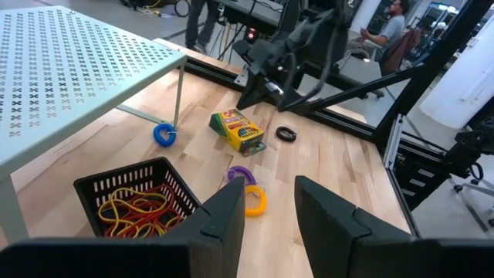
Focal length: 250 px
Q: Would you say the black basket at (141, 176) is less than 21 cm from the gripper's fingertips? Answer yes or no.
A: No.
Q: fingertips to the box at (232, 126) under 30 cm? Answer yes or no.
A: No.
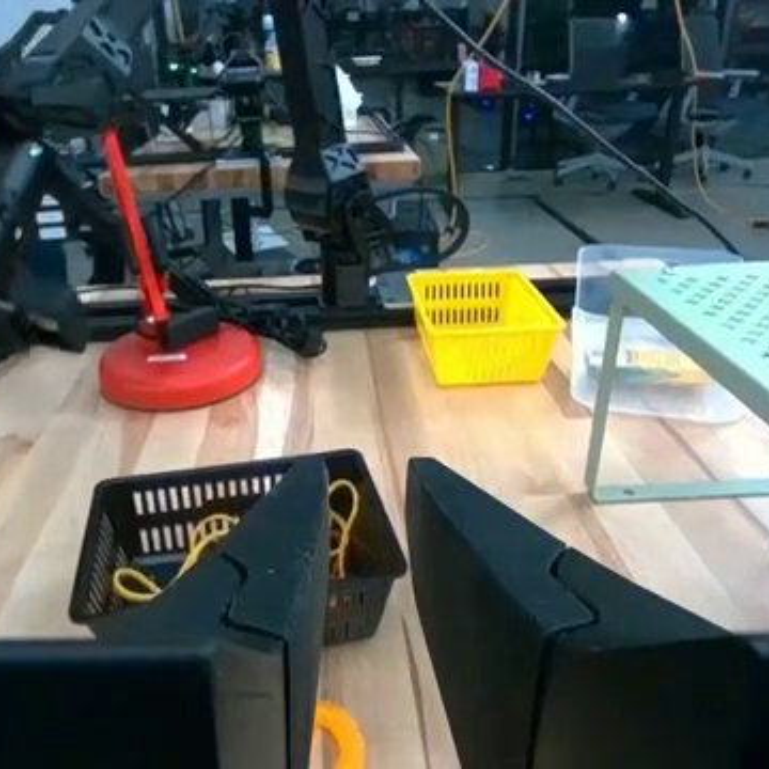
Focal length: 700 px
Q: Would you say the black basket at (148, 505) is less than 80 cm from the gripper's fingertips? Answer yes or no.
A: Yes.
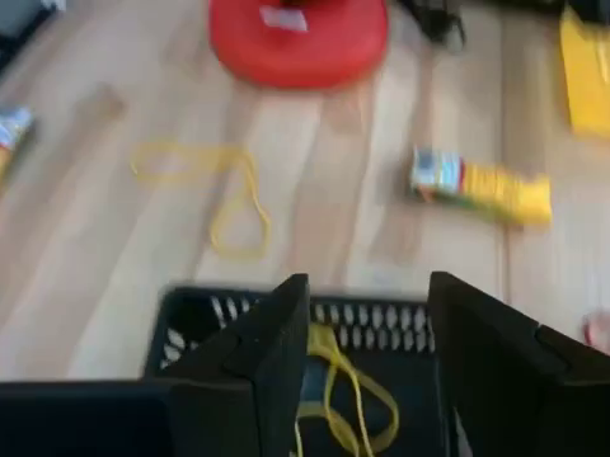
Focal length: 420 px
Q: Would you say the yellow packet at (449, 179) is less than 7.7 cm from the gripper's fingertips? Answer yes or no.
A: No.
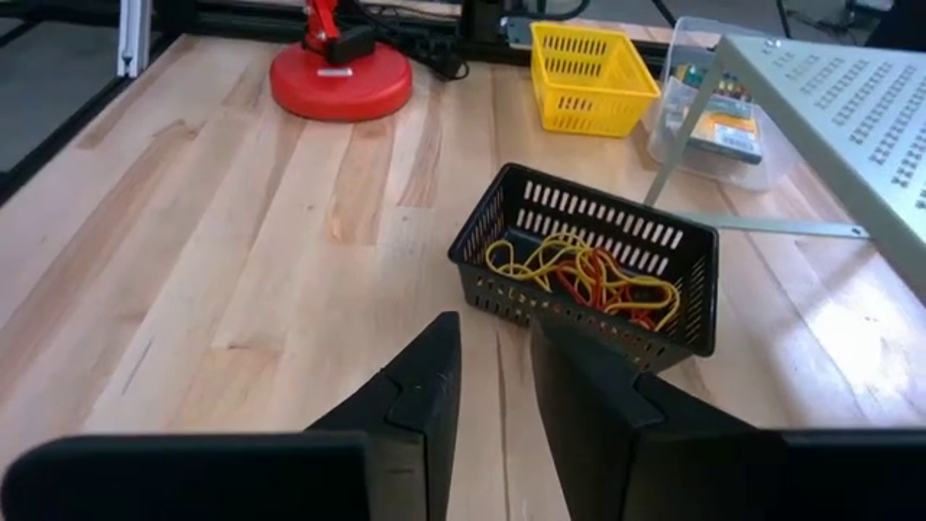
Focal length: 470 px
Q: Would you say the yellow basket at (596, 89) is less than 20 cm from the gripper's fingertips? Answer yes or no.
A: No.
